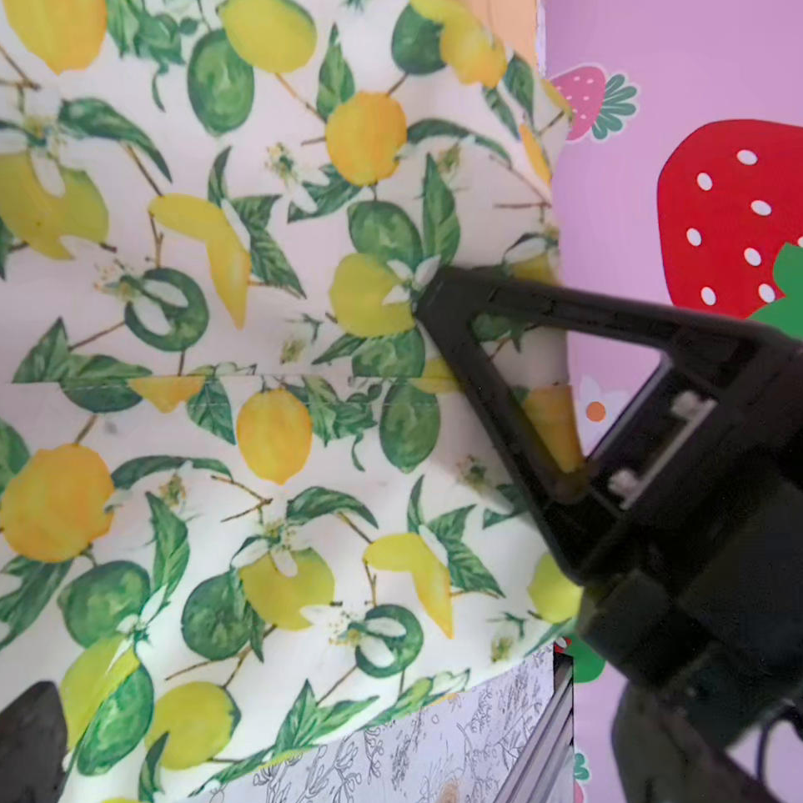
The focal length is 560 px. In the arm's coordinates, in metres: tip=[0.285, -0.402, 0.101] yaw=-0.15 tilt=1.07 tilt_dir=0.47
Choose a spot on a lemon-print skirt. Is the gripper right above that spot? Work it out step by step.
Lemon-print skirt: pixel (34, 163)
Where the gripper would land: (124, 627)
Error right in the image: about -0.023 m
Error up in the image: about 0.096 m
Image right, in the arm's axes = (cos(yaw), sin(yaw)) = (cos(-0.15), sin(-0.15)) = (0.989, -0.149)
Image up, in the arm's axes = (-sin(yaw), cos(yaw)) = (0.149, 0.989)
Move = error right * image right + error up * image up = -0.023 * (0.989, -0.149) + 0.096 * (0.149, 0.989) = (-0.008, 0.098) m
New position = tip + move = (0.285, -0.402) + (-0.008, 0.098) = (0.277, -0.304) m
Length of the move = sqrt((-0.008)^2 + 0.098^2) = 0.098 m
Lined up (within 0.02 m)? 0.098 >= 0.02, so no
